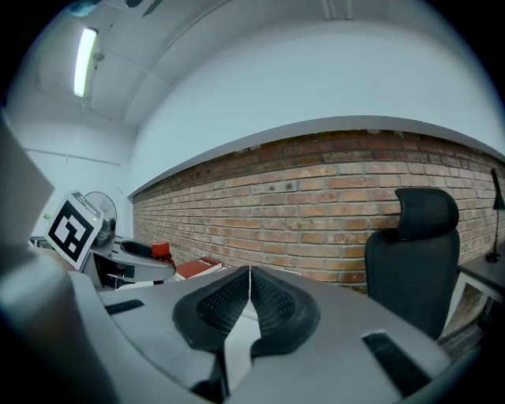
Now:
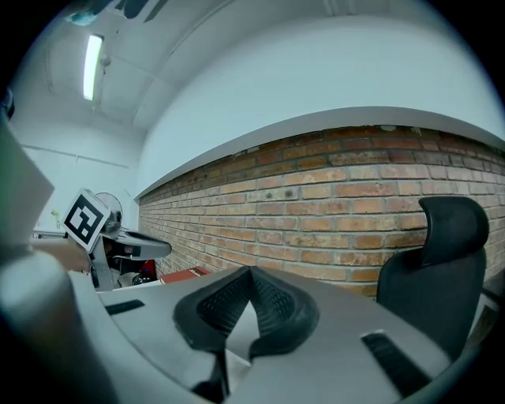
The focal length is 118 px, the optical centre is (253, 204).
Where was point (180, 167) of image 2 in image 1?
[183, 163]
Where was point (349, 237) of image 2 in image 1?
[340, 220]
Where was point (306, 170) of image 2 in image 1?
[303, 166]
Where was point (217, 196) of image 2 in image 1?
[221, 189]
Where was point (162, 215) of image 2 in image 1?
[162, 211]
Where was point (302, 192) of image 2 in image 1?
[300, 185]
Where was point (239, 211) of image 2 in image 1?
[244, 203]
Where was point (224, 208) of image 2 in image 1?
[229, 200]
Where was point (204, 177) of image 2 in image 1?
[207, 172]
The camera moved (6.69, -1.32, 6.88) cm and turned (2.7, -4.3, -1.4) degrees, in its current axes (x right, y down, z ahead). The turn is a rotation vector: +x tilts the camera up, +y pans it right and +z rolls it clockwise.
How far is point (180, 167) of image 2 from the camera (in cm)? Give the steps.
Same point in image 1: (183, 163)
Lens distortion: too large to triangulate
Depth ≈ 68.2 cm
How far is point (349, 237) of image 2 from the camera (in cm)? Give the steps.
Same point in image 1: (340, 220)
Lens distortion: too large to triangulate
Depth ≈ 32.1 cm
